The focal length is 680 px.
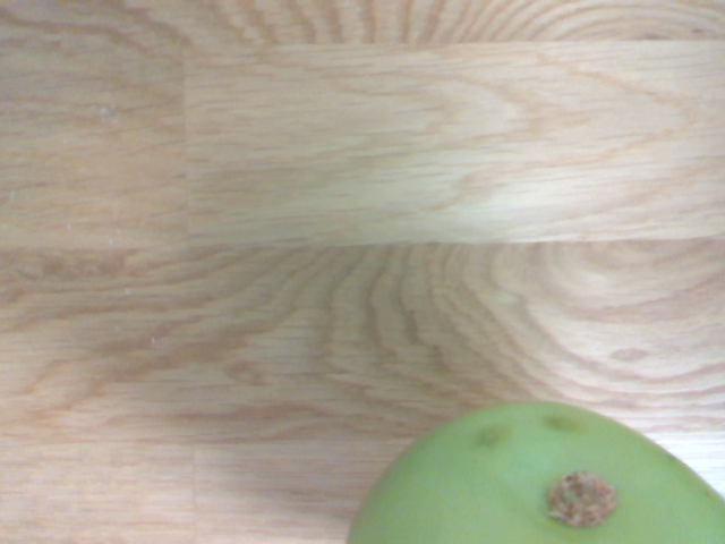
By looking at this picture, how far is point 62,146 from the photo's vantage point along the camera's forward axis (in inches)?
6.85

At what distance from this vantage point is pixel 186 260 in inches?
6.95

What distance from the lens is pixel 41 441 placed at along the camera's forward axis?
7.02 inches

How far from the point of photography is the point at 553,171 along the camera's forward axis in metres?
0.18

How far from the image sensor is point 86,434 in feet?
0.59

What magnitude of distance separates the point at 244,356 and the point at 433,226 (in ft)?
0.20

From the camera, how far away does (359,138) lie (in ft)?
0.58

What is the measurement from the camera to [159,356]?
0.18 m

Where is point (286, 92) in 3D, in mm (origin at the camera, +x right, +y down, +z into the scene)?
(-20, -44, 175)

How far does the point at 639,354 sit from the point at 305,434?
90 mm

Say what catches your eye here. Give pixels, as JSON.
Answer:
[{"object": "green apple", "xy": [545, 481]}]

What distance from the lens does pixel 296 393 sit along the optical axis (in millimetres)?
179

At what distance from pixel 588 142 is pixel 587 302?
0.136ft

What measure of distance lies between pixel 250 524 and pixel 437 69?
127 mm

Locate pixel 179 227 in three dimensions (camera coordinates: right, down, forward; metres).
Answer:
(-0.047, -0.010, 0.176)
